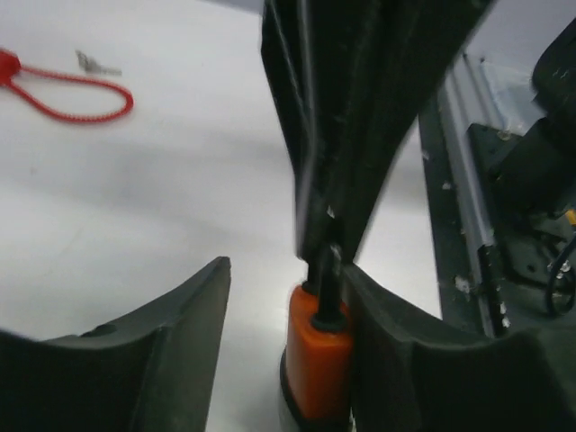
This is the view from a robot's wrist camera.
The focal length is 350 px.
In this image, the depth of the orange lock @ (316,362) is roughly 4 in.
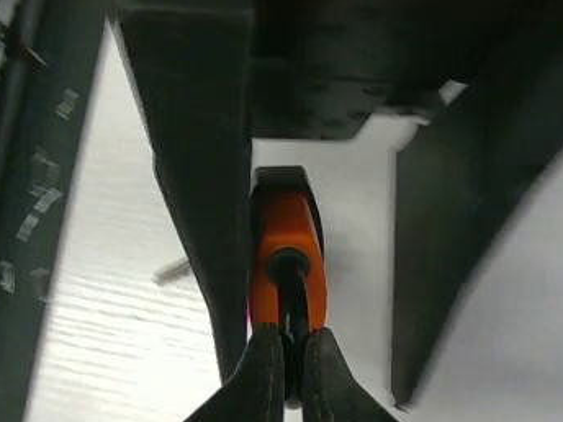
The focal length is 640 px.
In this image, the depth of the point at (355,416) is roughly 4 in.
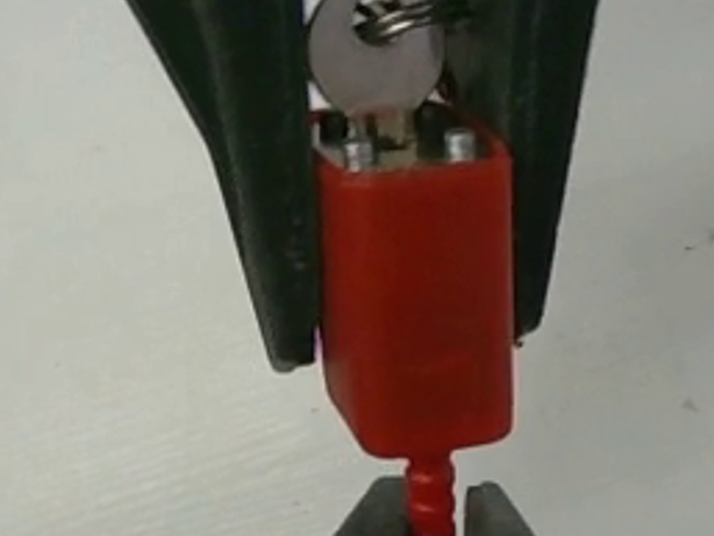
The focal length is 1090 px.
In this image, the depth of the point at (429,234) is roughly 4 in.
